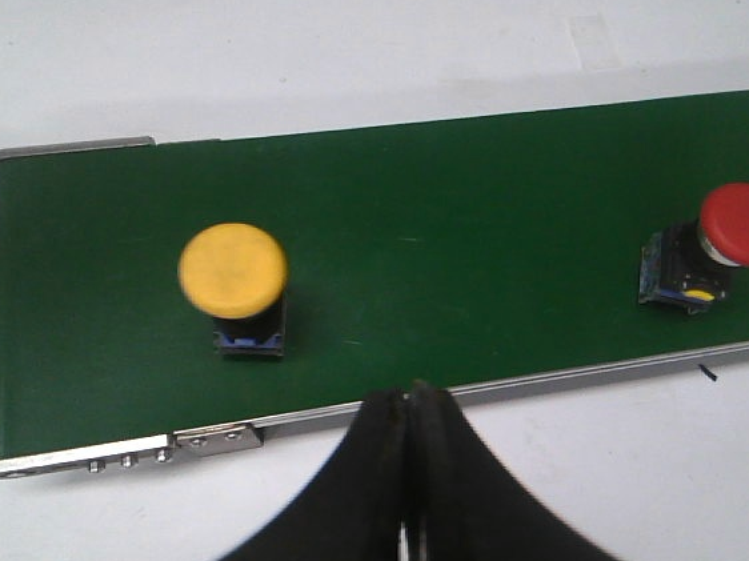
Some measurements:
Q1. Would you need to subtract from the red button at column 747, row 223's x-coordinate to reach the centre's x?
1: no
2: yes
A1. 2: yes

Q2. To drag the yellow button at column 232, row 269 away from the centre of the photo, which way should it be pulled, left or right?
1: left
2: right
A2. 1: left

Q3. In a mirrored, selfie-style preview of this shot, which way from the red button at column 747, row 223 is the yellow button at column 232, row 269: left or right?
1: right
2: left
A3. 1: right

